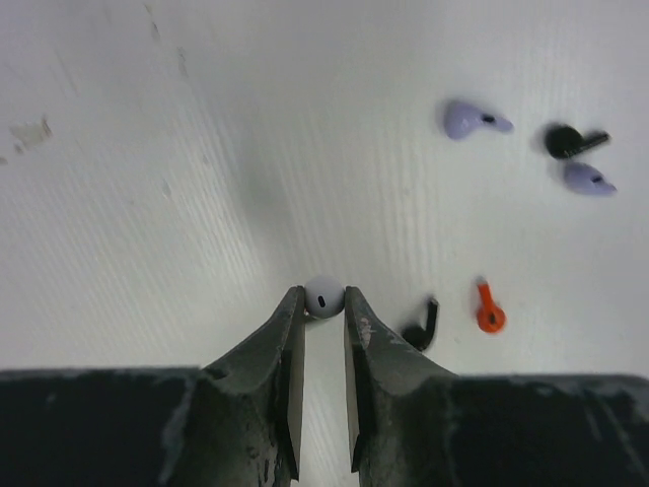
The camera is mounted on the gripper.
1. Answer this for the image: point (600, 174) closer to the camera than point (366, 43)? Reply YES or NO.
NO
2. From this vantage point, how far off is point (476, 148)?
187 millimeters
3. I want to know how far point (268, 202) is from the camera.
182 millimeters
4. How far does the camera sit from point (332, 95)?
167 millimeters
